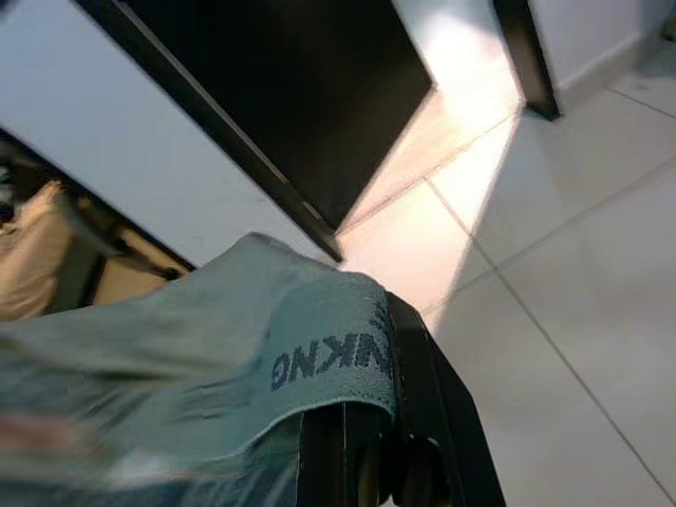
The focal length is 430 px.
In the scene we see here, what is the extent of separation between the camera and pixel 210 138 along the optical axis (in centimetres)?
102.5

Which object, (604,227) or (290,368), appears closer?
(290,368)

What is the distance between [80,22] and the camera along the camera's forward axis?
848mm

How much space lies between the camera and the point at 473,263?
3.416ft

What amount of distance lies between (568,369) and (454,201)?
53.1cm

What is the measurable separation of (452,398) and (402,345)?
12mm

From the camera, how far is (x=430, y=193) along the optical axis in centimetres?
125.2

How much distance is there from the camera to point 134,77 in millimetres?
924

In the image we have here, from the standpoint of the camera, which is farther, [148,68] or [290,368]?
[148,68]

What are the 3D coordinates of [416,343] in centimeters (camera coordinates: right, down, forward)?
(1.4, 1.7, 7.6)

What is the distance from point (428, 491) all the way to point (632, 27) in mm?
1287

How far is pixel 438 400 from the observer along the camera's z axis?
68mm

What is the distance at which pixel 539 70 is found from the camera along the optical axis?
1.04 meters

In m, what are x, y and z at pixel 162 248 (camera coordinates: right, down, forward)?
(-0.486, 0.001, 1.169)

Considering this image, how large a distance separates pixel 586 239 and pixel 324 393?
99.5cm

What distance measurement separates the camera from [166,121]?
98.4cm

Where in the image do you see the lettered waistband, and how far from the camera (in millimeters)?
(326, 365), 75 millimeters
